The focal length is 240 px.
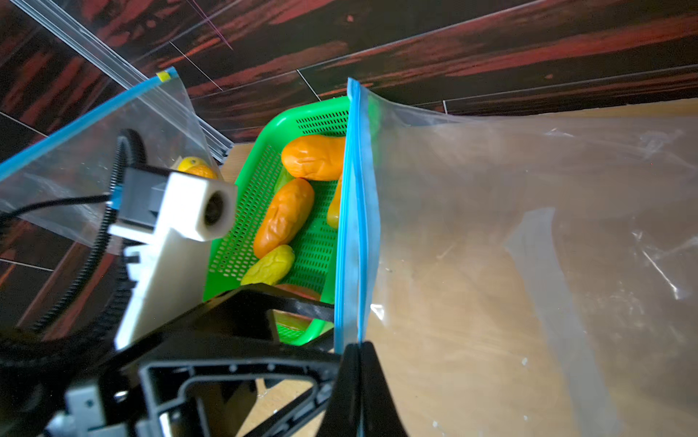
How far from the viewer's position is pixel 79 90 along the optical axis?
530mm

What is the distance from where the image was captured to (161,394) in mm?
100

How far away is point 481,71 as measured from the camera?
327 mm

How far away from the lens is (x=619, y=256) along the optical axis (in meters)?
0.249

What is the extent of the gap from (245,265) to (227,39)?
361 millimetres

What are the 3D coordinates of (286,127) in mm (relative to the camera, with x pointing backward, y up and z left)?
(-487, 166, 133)

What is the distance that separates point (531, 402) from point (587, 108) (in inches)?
13.78

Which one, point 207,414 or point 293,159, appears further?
point 293,159

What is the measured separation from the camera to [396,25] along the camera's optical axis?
0.307 metres

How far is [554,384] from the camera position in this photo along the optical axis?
0.233 meters

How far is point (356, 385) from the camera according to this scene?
0.073m

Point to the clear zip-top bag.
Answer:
(509, 227)

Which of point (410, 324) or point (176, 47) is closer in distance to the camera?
point (410, 324)

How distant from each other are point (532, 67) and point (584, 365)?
31.2 cm

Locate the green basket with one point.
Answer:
(241, 212)

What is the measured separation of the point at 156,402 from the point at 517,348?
303 mm

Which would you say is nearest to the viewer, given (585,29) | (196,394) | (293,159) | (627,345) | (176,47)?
(196,394)

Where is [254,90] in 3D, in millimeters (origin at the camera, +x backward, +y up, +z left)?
(-503, 243, 204)

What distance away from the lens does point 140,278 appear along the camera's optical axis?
119 millimetres
